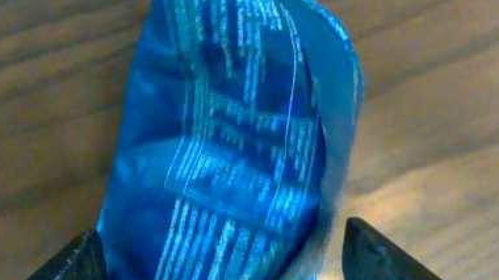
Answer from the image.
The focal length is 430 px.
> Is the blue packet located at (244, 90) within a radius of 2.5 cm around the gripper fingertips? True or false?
False.
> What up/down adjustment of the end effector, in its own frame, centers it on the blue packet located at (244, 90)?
Up by 3.9 cm.
